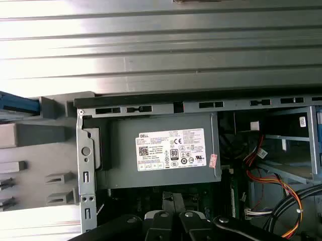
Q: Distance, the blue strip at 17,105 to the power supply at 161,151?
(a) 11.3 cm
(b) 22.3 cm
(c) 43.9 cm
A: b
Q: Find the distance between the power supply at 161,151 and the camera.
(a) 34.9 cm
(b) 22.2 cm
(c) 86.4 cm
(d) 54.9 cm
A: b
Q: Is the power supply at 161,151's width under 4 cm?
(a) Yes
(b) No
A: b
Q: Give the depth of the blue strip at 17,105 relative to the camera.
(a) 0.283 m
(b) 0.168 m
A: a
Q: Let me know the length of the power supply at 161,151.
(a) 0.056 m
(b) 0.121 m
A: b
